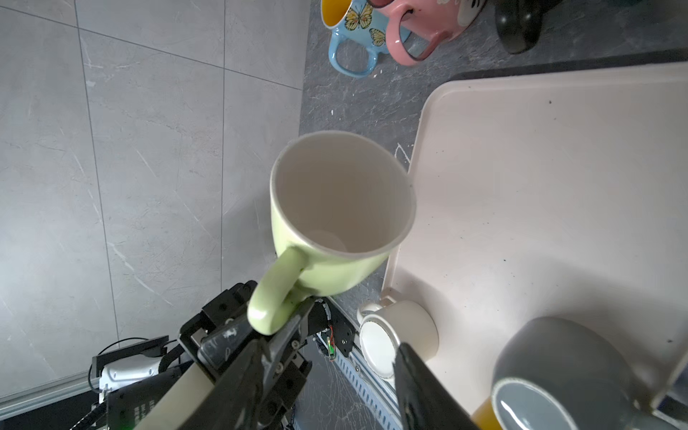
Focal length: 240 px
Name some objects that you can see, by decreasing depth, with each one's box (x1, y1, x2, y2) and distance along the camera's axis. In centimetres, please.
- white mug: [357, 297, 439, 380], 31.7 cm
- blue butterfly mug: [321, 0, 410, 78], 31.0 cm
- white tray: [383, 63, 688, 411], 22.7 cm
- gray mug: [491, 317, 676, 430], 17.7 cm

